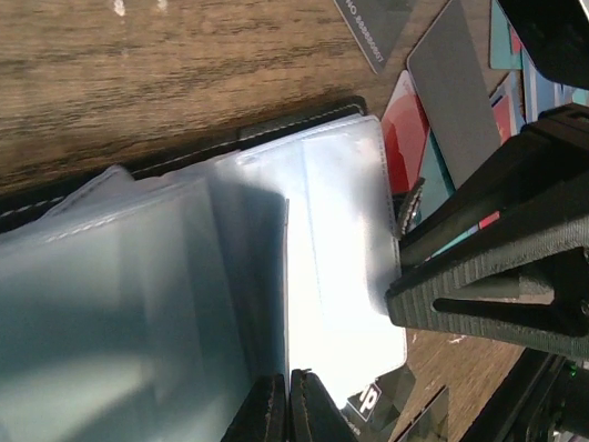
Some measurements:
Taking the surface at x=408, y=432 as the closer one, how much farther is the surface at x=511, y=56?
0.038 m.
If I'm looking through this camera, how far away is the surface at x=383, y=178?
0.150 m.
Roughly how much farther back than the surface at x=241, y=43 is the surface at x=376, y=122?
0.029 m.
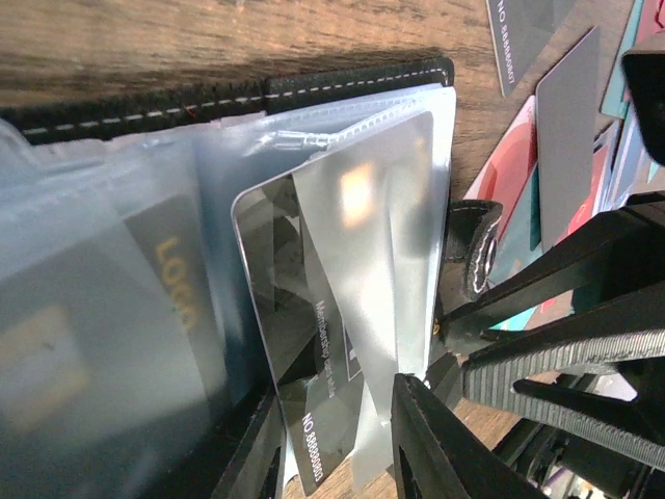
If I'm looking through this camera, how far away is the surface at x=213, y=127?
0.063 m.
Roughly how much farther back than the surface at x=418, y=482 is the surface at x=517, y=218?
0.097 m.
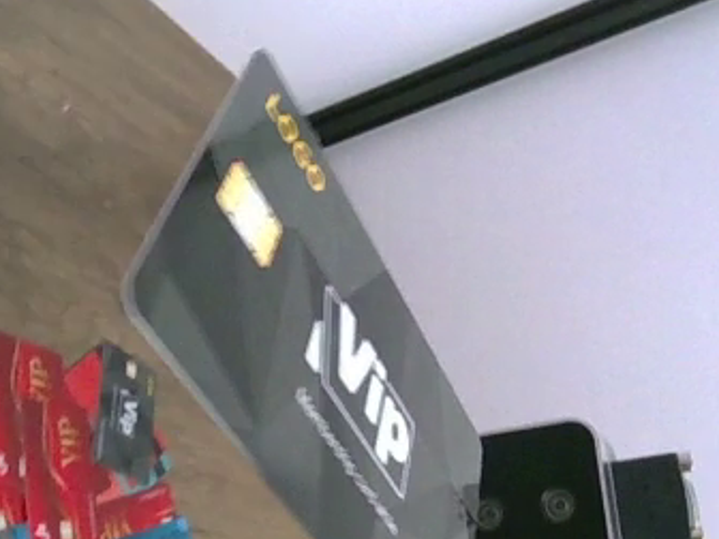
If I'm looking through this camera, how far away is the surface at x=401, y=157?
0.891 m.
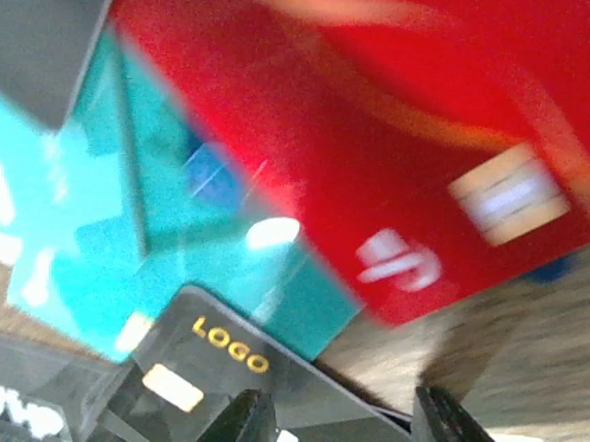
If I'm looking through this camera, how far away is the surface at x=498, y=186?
0.059 m.
